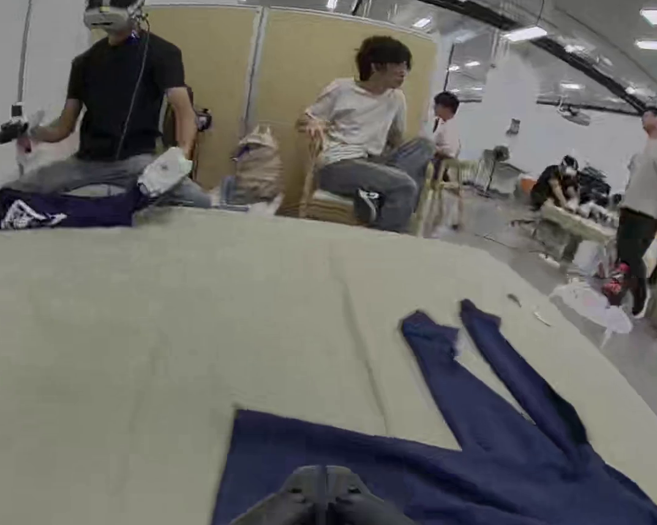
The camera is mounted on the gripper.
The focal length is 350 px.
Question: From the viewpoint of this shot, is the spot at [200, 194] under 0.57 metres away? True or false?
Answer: false

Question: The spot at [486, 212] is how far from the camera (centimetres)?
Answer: approx. 501.0 centimetres

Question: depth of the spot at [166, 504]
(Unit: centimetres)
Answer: approx. 22.8 centimetres

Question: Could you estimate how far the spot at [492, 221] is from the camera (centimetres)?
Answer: approx. 442.5 centimetres

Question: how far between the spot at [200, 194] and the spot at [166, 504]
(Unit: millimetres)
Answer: approx. 1013 millimetres

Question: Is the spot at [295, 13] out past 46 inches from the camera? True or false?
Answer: true

